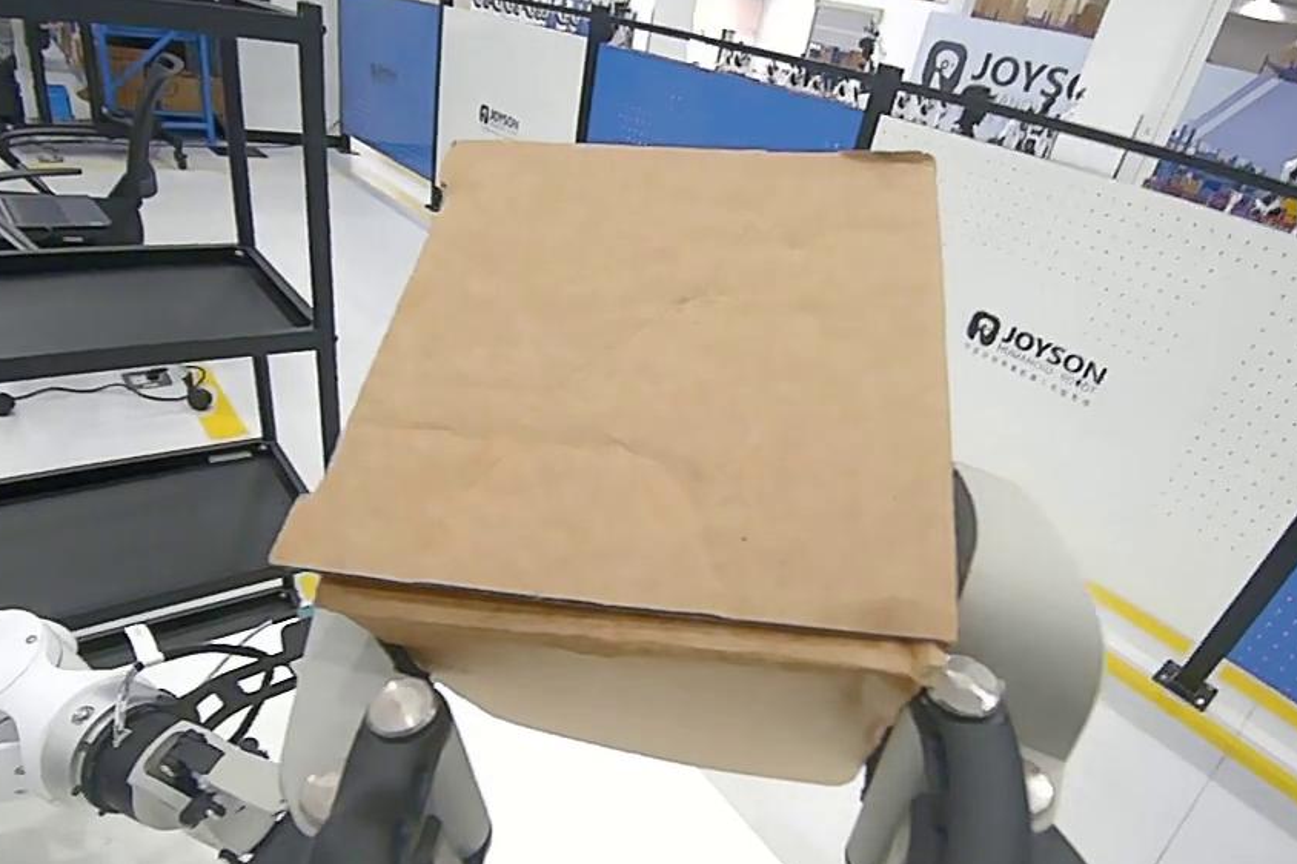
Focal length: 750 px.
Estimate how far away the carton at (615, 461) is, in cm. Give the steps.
Real size ≈ 7.8 cm
Edges: (335, 454), (951, 471)
Size in pixels = sqrt((951 - 335)^2 + (471 - 454)^2) = 616 px
Distance from the camera = focal length * real size / size in pixels = 750 * 7.8 / 616 = 9.5 cm
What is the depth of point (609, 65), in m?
2.247
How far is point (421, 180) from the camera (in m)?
2.874
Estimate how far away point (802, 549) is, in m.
0.087
